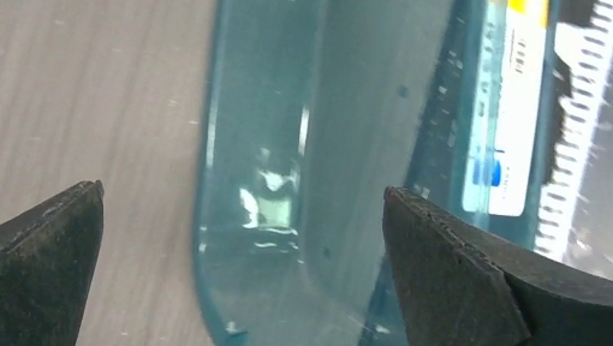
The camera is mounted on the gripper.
Prompt: What's the extra depth of the point at (48, 161) beyond the point at (480, 81)? Round it.
Response: 0.19 meters

Prompt: Which one is less deep in the scene, the point at (298, 339) or the point at (534, 88)?
Response: the point at (534, 88)

Prompt: Say the depth of the point at (325, 239). Round it.
Response: 0.42 meters

Prompt: how far away is the point at (33, 160) from the point at (298, 339)
Round it.
Response: 0.25 meters

Prompt: Distance of the point at (325, 239) relative to the point at (378, 341)? Round it.
Response: 0.09 meters

Prompt: Estimate depth: the point at (33, 160). Round it.
Response: 0.39 meters

Prompt: Estimate the camera's range to the point at (378, 341). Round it.
Response: 0.43 meters

